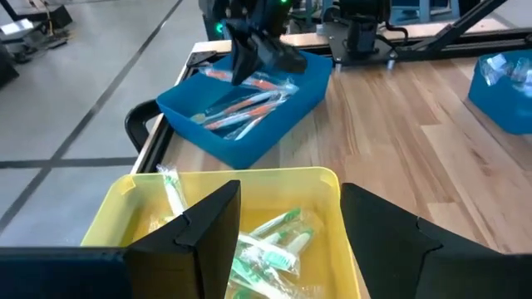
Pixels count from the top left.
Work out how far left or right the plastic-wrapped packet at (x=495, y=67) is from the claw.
300 mm to the right.

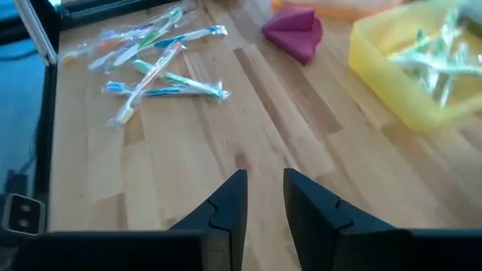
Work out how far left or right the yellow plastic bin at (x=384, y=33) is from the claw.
217 mm to the right.

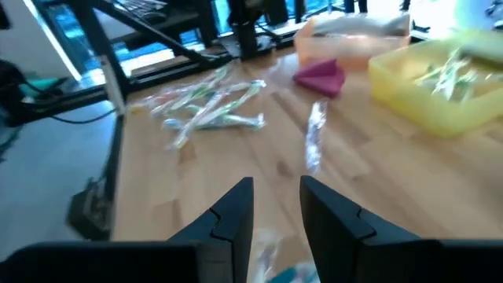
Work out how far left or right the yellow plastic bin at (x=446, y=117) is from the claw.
254 mm to the right.

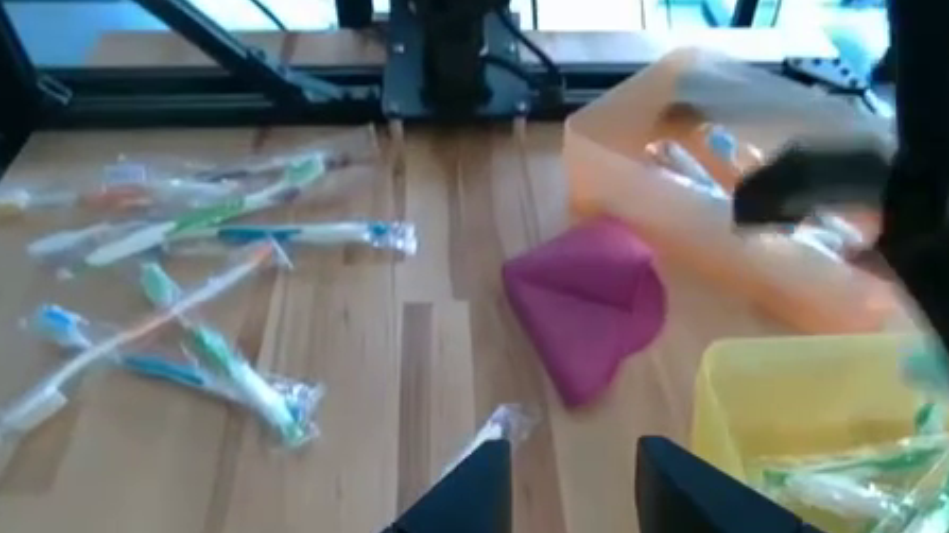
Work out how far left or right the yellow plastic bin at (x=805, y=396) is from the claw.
151 mm to the right.

